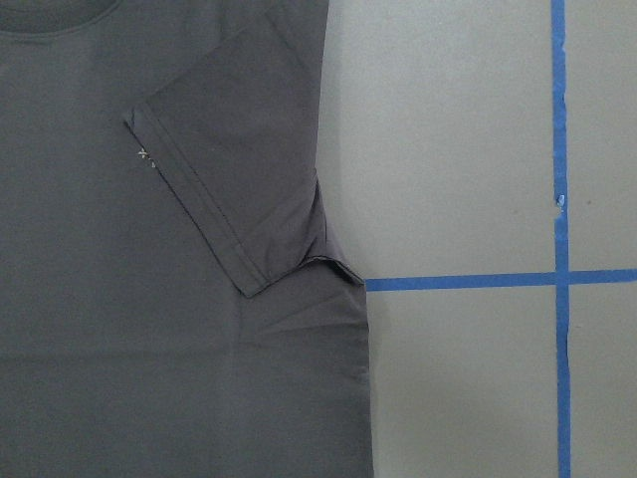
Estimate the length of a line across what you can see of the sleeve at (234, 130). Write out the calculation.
Real size ≈ 19.6 cm
Endpoints: (223, 41), (255, 292)
Size in the image = √((255 − 223)² + (292 − 41)²) = 253 px
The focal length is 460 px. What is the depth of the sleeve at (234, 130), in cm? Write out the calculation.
Distance from the camera = focal length × real size ÷ size in the image = 460 × 19.6 ÷ 253 = 35.6 cm
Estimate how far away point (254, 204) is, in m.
0.35
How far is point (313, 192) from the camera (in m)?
0.35
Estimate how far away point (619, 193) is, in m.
0.35
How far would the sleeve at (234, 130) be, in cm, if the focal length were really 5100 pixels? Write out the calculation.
Distance from the camera = focal length × real size ÷ size in the image = 5100 × 19.6 ÷ 253 = 395.1 cm
